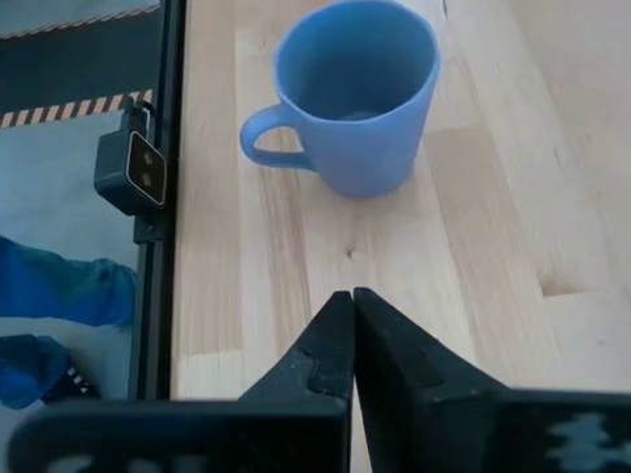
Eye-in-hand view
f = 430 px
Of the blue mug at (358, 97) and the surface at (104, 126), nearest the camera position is the blue mug at (358, 97).
